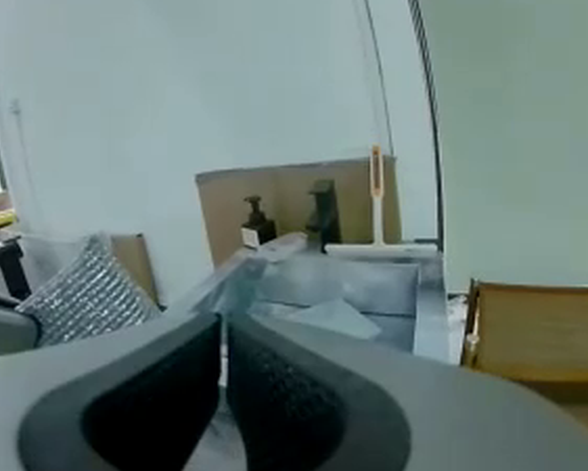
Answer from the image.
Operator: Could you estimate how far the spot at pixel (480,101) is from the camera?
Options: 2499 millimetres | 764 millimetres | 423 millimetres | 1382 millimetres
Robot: 764 millimetres
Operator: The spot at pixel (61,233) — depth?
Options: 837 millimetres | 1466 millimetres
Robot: 1466 millimetres
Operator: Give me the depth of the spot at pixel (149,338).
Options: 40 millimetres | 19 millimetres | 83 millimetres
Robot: 83 millimetres
